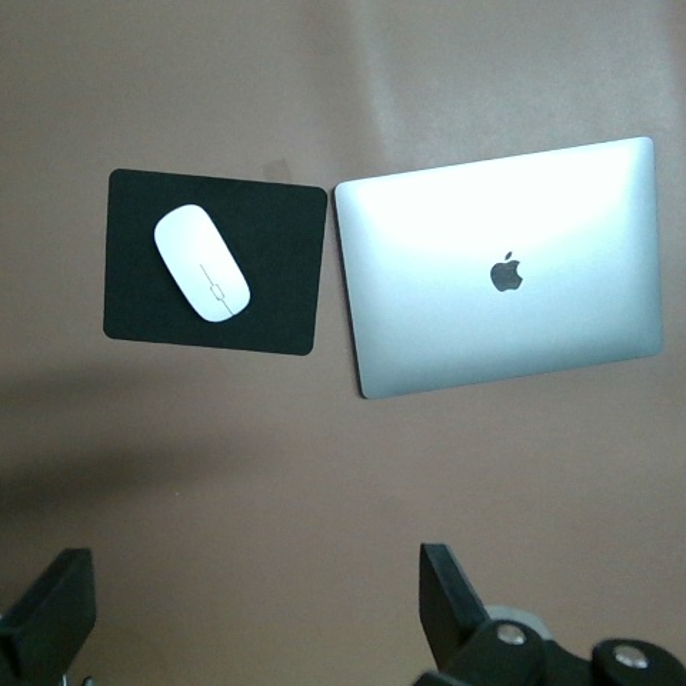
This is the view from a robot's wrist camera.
Q1. Is the silver-grey laptop higher or lower than the gripper's aim point in the wrist camera, and by what distance?
A1. Up 108 millimetres.

Q2. Say whether the arm needs to shift left or right to align with the silver-grey laptop.
A2. Right.

Q3. the depth at the silver-grey laptop?
A3. Around 530 millimetres.

